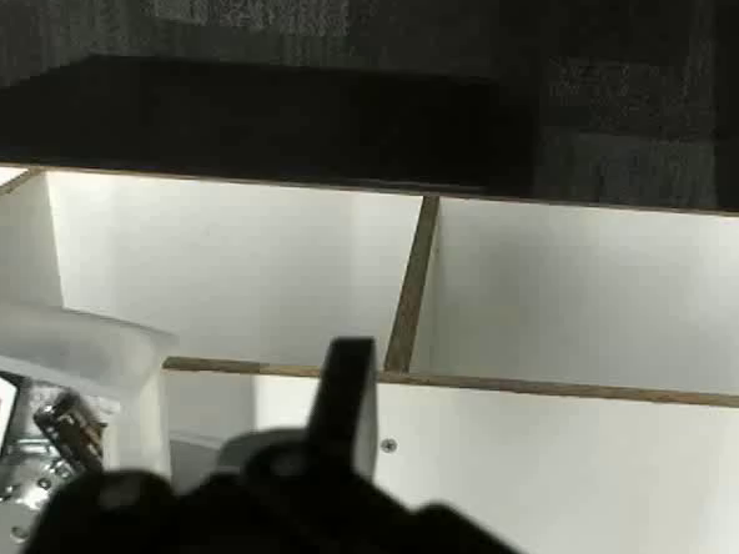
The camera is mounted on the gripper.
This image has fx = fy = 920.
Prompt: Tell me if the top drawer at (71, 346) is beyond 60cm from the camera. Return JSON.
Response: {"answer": false}

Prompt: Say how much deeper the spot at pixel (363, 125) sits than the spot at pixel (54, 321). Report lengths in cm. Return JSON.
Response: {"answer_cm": 65.7}

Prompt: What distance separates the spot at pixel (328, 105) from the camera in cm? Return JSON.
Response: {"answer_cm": 100.0}

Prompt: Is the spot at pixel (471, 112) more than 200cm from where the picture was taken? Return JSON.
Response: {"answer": false}

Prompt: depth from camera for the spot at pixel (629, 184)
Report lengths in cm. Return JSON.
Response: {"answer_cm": 114.9}

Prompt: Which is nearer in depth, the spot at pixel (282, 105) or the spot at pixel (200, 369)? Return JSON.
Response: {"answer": "spot at pixel (200, 369)"}

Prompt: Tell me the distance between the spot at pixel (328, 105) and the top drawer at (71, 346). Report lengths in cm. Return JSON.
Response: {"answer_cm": 75.9}

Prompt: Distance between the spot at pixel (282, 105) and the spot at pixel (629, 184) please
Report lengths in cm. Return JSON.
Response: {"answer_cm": 45.5}

